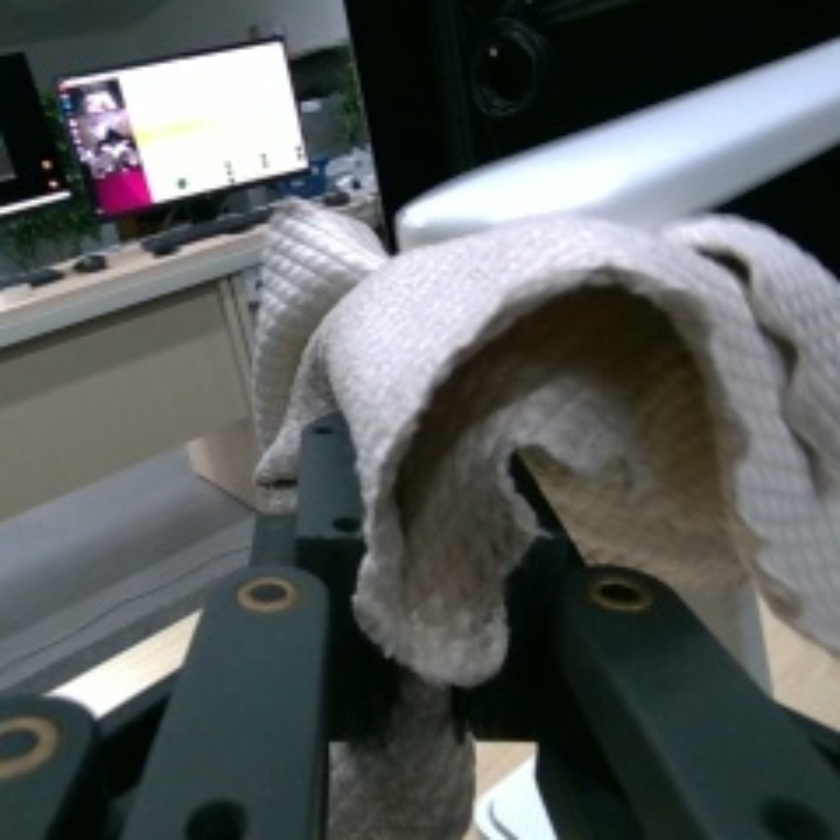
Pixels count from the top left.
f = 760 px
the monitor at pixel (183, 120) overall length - 0.60 m
